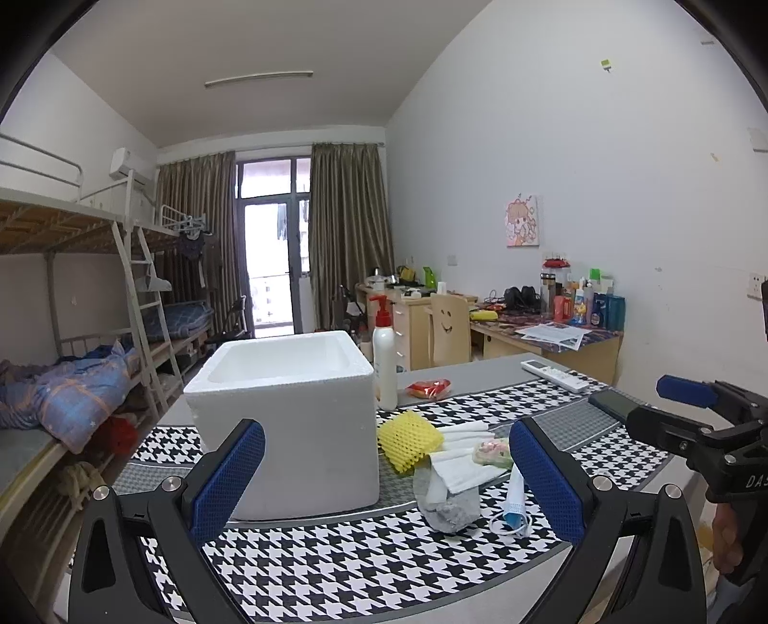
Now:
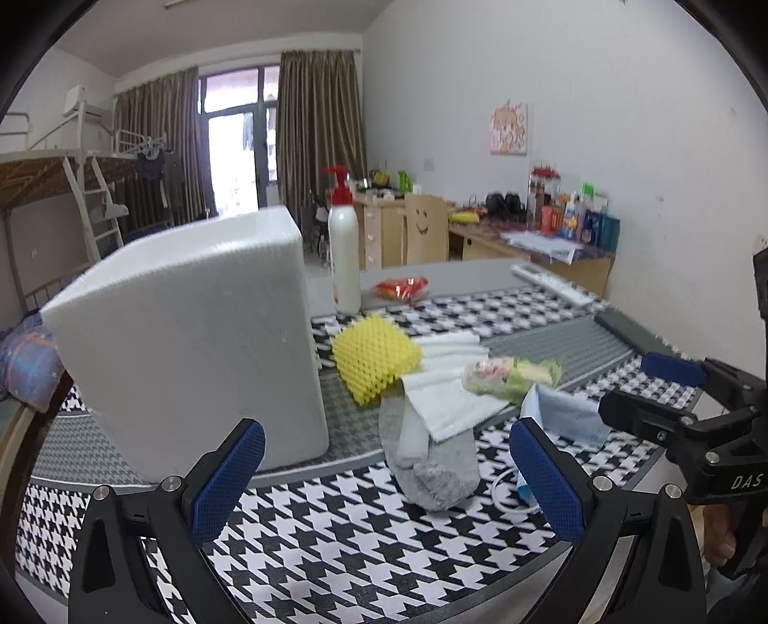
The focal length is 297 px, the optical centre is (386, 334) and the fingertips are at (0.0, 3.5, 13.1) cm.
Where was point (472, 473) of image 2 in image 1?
[475, 511]
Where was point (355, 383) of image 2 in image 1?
[396, 458]
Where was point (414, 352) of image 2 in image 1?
[438, 437]
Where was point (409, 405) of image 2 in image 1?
[434, 471]
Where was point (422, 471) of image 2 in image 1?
[442, 507]
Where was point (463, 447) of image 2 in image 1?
[471, 497]
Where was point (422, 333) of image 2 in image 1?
[445, 423]
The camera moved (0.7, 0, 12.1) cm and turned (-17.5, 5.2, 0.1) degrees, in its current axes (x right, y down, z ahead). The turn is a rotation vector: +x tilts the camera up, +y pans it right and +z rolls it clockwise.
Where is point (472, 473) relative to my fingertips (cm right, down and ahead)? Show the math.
Same point in image 1: (475, 511)
Lens distortion: too large to triangulate
Depth by eye: about 17.5 cm
Right of the camera: about 5.6 cm
Down from the camera: about 9.2 cm
Offset = (right, down, depth) - fingertips = (5.6, 9.2, 17.5) - (0.0, 3.5, 13.1) = (5.6, 5.7, 4.4) cm
If I closed now, would that point be between the fingertips? no
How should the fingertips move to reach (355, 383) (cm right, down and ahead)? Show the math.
Same point in image 1: (396, 458)
Lens distortion: too large to triangulate
Depth by eye: about 25.9 cm
Right of the camera = (x - centre x) * depth / focal length = (355 - 386) * 25.9 / 297 = -2.7 cm
Down from the camera = (y - centre y) * depth / focal length = (383 - 334) * 25.9 / 297 = 4.3 cm
Offset = (right, down, depth) - fingertips = (-2.7, 4.3, 25.9) - (0.0, 3.5, 13.1) = (-2.7, 0.8, 12.8) cm
If I closed now, would that point be between the fingertips? no
